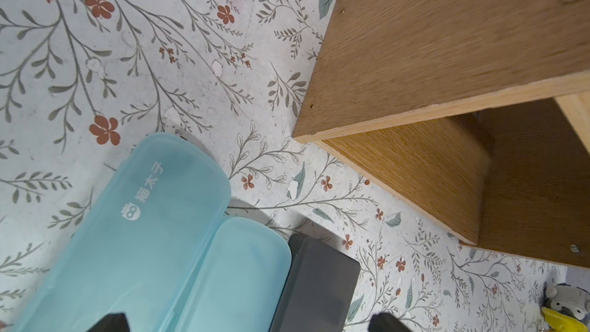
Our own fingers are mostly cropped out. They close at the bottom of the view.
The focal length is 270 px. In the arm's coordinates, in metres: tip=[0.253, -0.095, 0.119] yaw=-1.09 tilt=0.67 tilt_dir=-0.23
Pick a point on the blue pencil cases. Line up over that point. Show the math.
Blue pencil cases: pixel (156, 237)
Where the gripper would land: (185, 254)
Gap right in the picture ≈ -0.019 m
Gap up in the picture ≈ 0.013 m
Picture right, in the arm's axes = (cos(yaw), sin(yaw)) = (cos(-1.09), sin(-1.09)) = (0.462, -0.887)
Picture up, in the arm's axes = (-sin(yaw), cos(yaw)) = (0.887, 0.462)
Move = gap right × picture right + gap up × picture up = -0.019 × (0.462, -0.887) + 0.013 × (0.887, 0.462) = (0.003, 0.023) m
Target = tip + move = (0.253, -0.095) + (0.003, 0.023) = (0.256, -0.072) m
Distance to move = √(0.003² + 0.023²) = 0.023 m
Lined up to begin with (within 0.02 m)? 0.023 ≥ 0.02, so no
